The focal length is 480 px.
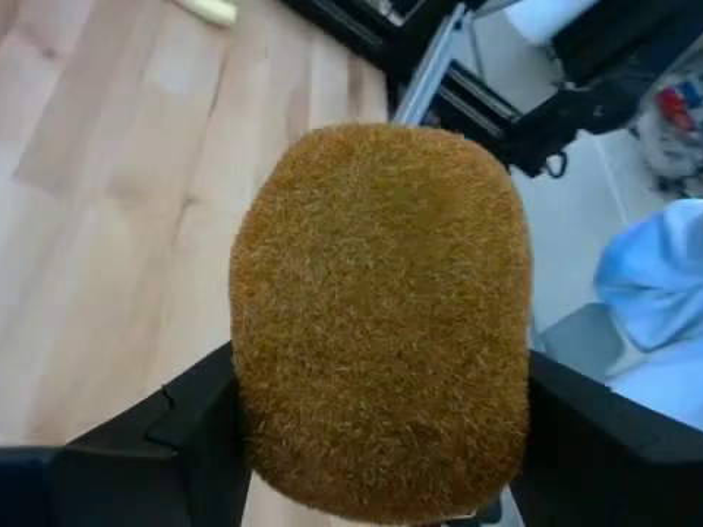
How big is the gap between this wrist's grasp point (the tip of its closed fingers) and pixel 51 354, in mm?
179

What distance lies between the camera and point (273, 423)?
0.075 m

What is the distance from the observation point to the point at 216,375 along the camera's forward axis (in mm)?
79

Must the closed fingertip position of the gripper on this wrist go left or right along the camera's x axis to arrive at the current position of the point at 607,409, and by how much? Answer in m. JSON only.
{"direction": "right", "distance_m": 0.033}

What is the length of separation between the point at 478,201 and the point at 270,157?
30.9 cm

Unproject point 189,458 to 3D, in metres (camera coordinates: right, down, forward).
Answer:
(-0.021, 0.025, 0.059)

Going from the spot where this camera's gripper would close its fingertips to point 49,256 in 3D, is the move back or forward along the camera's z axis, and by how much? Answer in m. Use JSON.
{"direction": "forward", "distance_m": 0.120}

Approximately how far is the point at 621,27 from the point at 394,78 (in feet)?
12.742

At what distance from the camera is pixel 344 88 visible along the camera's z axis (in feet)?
1.537

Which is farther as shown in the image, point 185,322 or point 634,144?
point 634,144

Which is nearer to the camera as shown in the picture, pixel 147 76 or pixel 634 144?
pixel 147 76

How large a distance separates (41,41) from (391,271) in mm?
311

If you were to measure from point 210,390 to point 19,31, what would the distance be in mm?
304

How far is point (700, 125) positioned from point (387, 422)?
19.152 feet

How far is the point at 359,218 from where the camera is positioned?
7.2cm

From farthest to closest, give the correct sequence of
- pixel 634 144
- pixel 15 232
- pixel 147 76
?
pixel 634 144 → pixel 147 76 → pixel 15 232

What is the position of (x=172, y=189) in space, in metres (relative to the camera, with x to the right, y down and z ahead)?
(-0.113, -0.047, 0.293)

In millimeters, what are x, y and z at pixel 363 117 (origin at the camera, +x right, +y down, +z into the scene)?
(11, -144, 470)

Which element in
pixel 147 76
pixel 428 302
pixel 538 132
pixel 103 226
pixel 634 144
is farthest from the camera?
pixel 634 144

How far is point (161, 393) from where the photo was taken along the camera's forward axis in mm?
73

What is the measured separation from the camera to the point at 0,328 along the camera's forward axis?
0.203m

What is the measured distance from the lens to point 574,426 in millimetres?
70

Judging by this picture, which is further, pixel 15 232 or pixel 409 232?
pixel 15 232

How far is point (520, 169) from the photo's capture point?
0.668 metres

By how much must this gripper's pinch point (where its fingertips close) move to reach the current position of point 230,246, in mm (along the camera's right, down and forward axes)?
(-83, -31, 194)

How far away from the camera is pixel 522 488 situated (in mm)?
85

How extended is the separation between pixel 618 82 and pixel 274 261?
622mm
